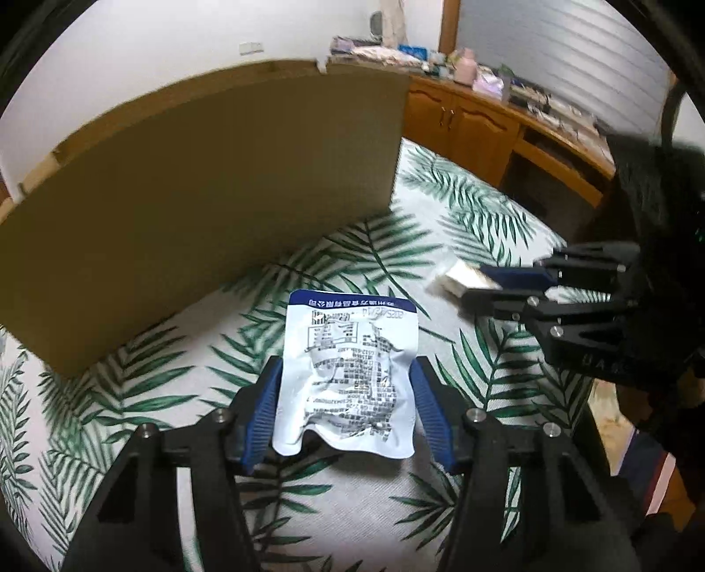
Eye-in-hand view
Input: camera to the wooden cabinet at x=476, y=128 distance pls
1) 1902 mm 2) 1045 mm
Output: 2
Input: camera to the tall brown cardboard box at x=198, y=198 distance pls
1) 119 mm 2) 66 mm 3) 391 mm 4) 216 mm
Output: 1
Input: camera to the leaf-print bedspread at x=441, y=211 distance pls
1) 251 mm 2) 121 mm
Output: 1
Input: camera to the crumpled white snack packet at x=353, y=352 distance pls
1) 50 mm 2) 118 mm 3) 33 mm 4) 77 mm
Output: 2
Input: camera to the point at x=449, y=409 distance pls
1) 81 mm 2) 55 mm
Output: 1
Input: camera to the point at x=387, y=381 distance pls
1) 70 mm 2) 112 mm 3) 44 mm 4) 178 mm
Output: 2
